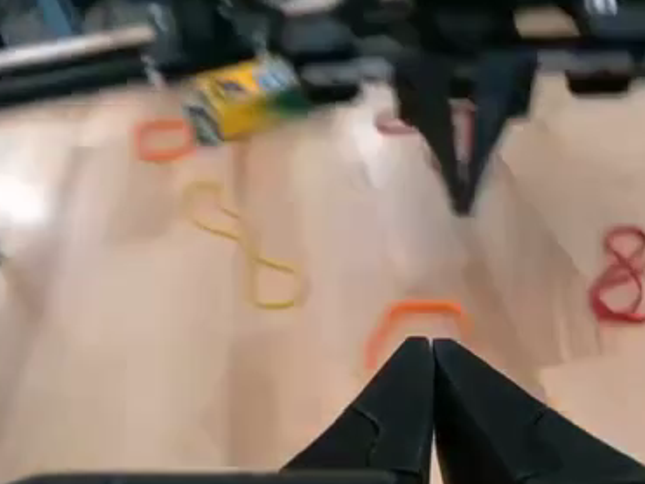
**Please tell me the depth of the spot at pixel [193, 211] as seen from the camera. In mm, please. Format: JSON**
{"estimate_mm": 391}

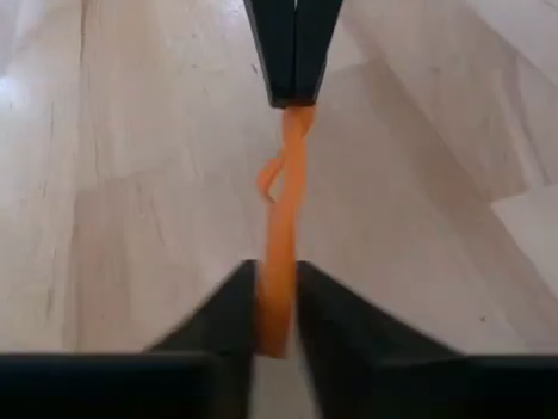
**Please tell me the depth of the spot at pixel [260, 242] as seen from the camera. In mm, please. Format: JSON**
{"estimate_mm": 129}

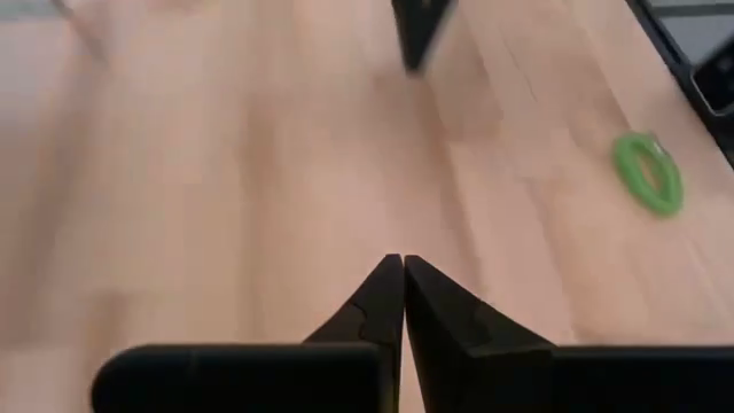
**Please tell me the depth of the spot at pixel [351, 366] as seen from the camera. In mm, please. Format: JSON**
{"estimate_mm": 35}

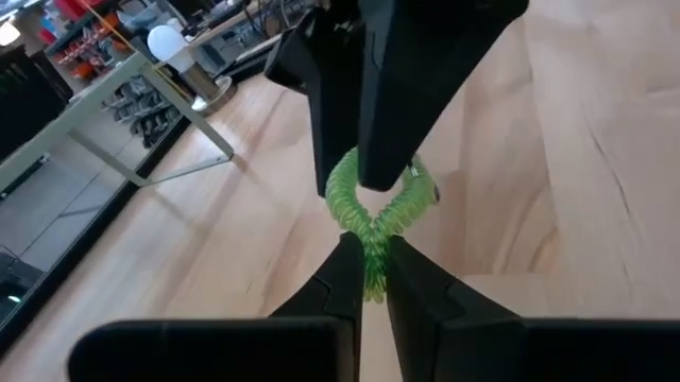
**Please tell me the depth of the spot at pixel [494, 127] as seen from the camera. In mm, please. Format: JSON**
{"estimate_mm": 243}

